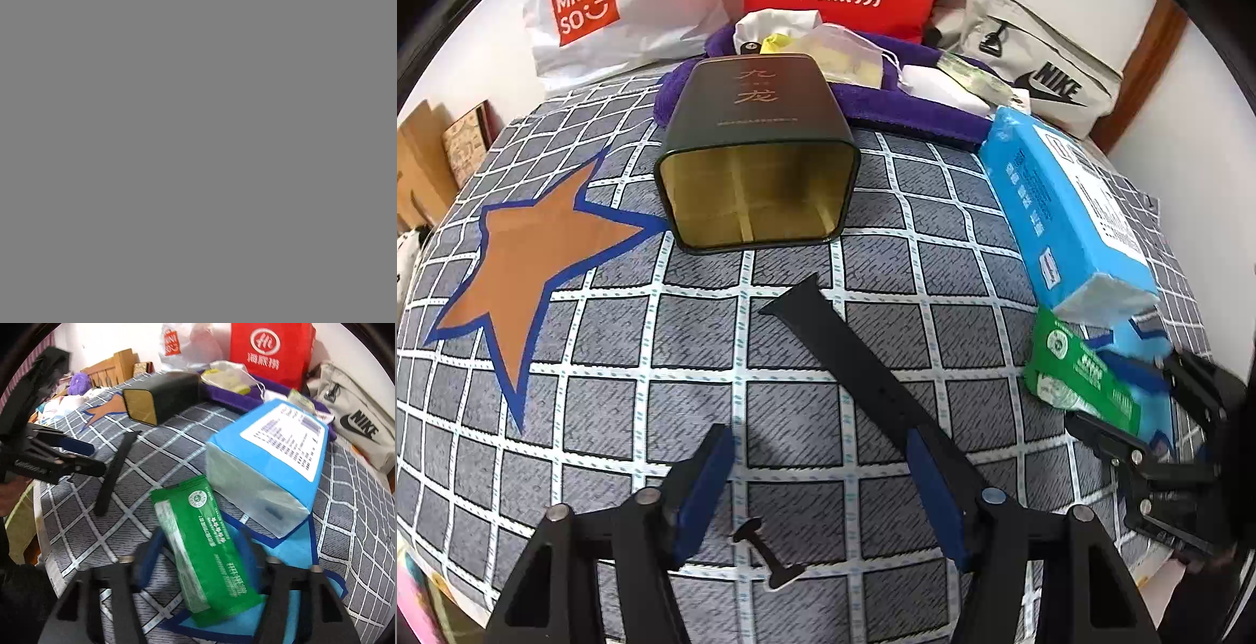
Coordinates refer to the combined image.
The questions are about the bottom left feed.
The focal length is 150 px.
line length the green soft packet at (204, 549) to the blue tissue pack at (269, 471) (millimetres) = 74
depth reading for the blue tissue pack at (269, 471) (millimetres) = 89
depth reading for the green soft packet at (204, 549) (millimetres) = 111
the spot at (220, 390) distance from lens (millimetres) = 224
